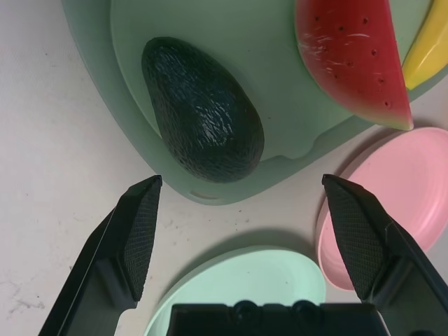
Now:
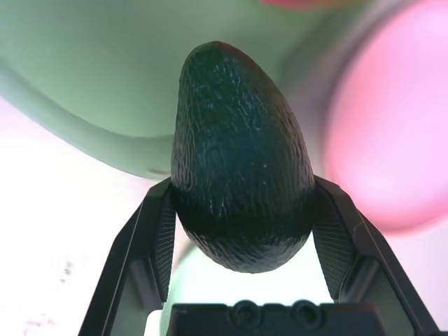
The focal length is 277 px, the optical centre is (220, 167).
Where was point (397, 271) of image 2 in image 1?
on the gripper
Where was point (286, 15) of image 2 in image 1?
[331, 105]
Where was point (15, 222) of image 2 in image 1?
[41, 207]
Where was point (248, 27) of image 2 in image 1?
[302, 105]
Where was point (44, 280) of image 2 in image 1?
[44, 268]
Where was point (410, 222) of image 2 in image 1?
hidden
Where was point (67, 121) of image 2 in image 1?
[131, 131]
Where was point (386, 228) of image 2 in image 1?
[345, 286]
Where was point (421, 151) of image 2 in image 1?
hidden
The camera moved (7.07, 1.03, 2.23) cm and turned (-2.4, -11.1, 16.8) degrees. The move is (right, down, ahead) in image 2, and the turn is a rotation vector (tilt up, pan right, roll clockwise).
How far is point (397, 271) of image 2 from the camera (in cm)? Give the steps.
Match in image 1: it moves with the camera, so can't triangulate
Estimated depth ≈ 7.5 cm
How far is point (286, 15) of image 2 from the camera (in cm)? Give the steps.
Match in image 1: (331, 105)
Lens distortion: small
Without the rotation = (331, 105) rotated by (2.4, 11.1, -16.8) degrees = (372, 45)
Shift in x = 372 − 286 = 86 px
Pixels from centre = 372 − 220 = 152 px
Depth = (focal length × move right − pixels from centre × move ahead) ÷ shift = (277 × 7.07 − 152 × 2.23) ÷ 86 = (1958.39 − 338.96) ÷ 86 = 1619.43 ÷ 86 = 18.8 cm
